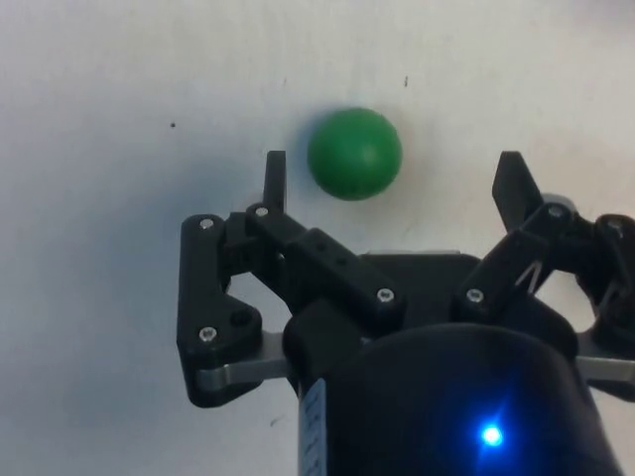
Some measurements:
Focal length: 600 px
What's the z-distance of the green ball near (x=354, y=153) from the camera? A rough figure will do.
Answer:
approx. 10 in
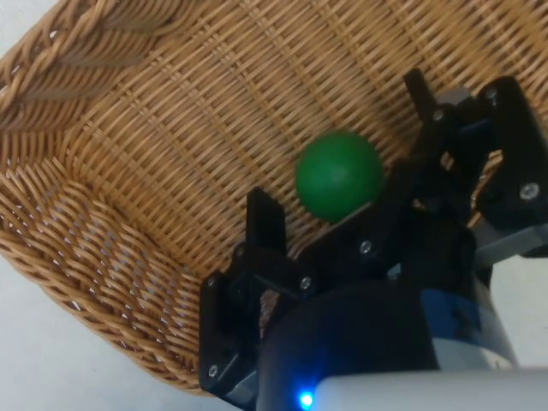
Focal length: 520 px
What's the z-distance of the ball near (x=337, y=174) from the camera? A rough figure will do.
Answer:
approx. 10 in
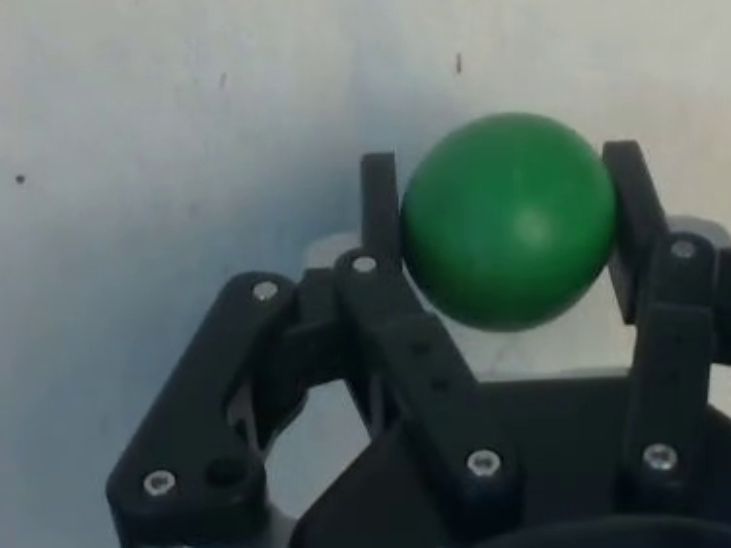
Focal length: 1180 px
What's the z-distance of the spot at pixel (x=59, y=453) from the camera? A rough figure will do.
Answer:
approx. 13 in
